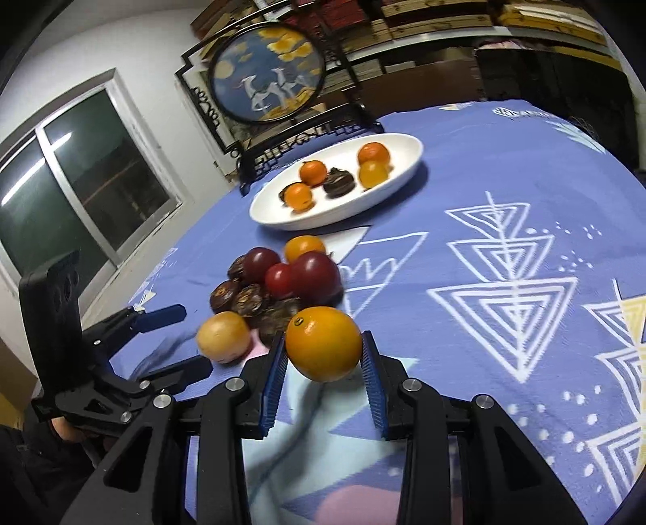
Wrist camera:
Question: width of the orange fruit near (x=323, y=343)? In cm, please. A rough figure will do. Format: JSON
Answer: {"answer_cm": 4}

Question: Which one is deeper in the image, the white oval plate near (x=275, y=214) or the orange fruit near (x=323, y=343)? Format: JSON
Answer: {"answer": "white oval plate"}

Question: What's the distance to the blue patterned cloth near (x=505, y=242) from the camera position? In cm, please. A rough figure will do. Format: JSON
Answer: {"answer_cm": 15}

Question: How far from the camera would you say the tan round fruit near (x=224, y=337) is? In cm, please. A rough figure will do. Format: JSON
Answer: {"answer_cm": 17}

